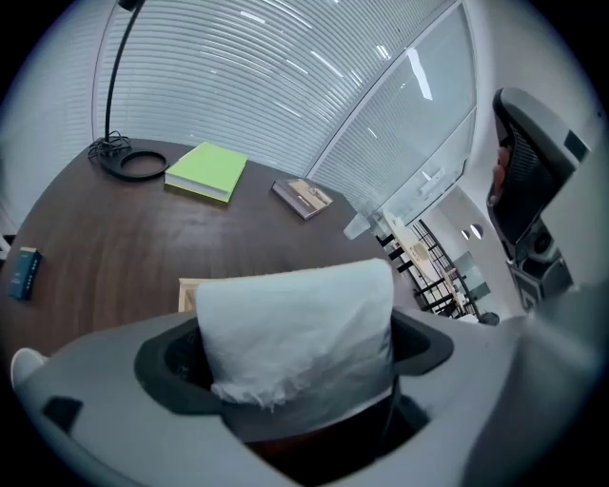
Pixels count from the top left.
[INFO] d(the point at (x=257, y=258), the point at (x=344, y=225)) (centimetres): 43
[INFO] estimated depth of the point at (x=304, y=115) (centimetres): 52
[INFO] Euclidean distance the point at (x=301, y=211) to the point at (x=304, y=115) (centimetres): 47
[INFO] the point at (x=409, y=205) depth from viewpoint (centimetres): 186
